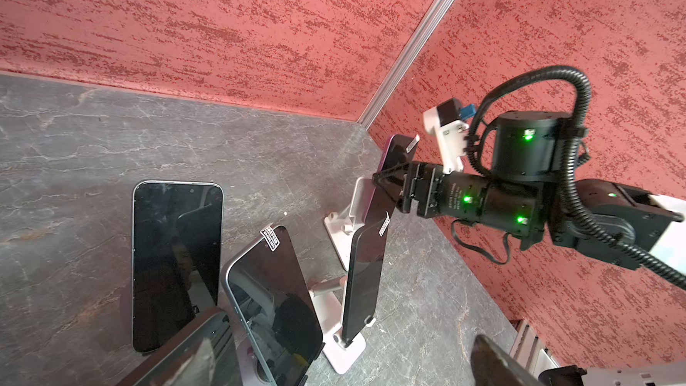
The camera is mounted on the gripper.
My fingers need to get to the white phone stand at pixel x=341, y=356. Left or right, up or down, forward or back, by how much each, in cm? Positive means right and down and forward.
0.2, 25.1, 17.2
